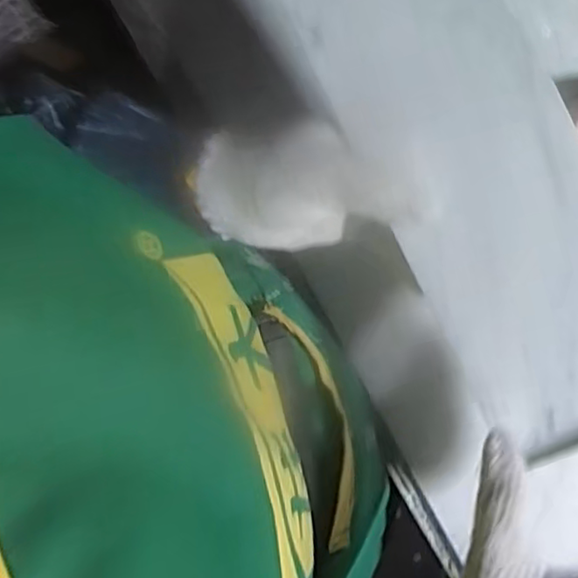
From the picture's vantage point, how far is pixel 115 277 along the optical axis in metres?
0.263

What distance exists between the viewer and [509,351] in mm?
289

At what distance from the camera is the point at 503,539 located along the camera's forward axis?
0.906ft

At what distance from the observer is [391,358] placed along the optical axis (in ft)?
1.426

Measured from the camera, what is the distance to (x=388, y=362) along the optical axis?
43.5 centimetres

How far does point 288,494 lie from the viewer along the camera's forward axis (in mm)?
287

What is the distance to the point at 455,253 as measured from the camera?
10.86 inches

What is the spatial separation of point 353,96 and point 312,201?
0.054 metres

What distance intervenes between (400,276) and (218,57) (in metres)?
0.233

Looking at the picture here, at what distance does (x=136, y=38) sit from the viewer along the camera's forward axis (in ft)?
1.639

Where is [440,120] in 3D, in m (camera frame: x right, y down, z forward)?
(0.071, -0.079, 0.260)

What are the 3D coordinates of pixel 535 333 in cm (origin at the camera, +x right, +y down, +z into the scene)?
(12.1, 2.1, 28.1)

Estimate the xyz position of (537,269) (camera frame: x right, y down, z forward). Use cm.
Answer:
(11.9, -0.9, 26.8)

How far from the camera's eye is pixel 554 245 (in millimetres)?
260
